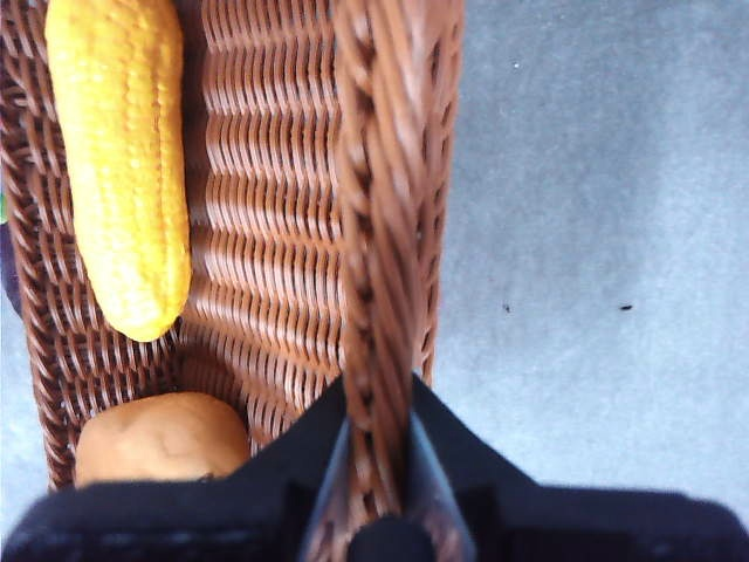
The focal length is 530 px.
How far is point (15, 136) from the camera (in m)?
0.202
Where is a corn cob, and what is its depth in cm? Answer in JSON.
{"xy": [121, 151], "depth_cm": 18.3}
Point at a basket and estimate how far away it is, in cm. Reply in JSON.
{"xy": [280, 210], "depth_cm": 18.0}
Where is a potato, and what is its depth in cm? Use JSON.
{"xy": [163, 438], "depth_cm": 20.1}
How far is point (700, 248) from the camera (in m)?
0.223
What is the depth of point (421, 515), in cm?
8.3
